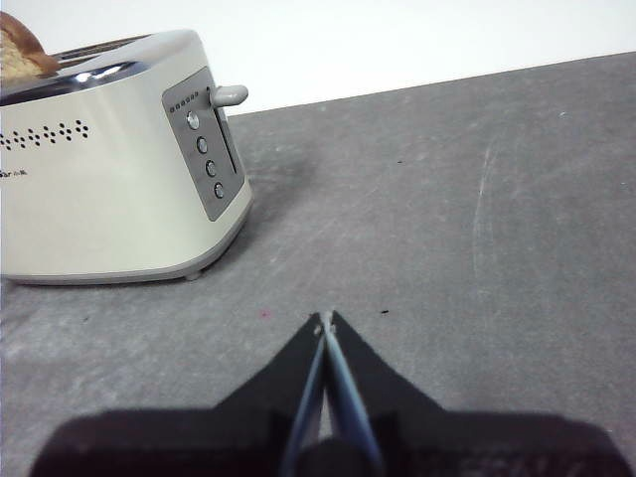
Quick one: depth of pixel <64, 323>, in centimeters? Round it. 38
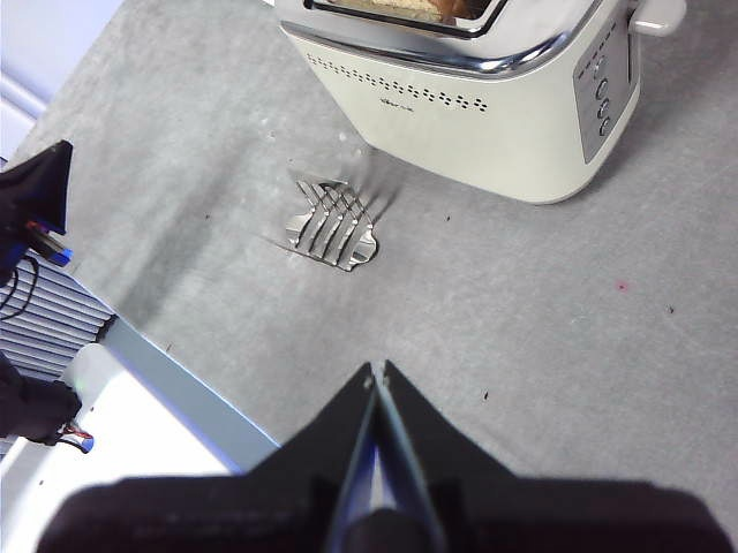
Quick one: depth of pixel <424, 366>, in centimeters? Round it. 44
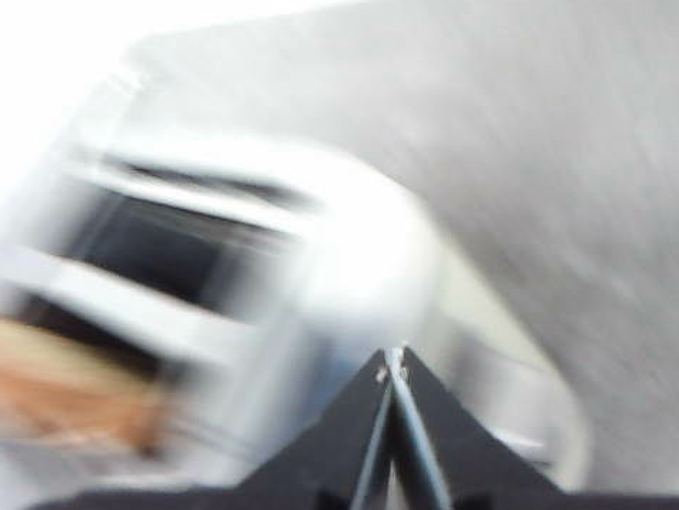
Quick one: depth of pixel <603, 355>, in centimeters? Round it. 33
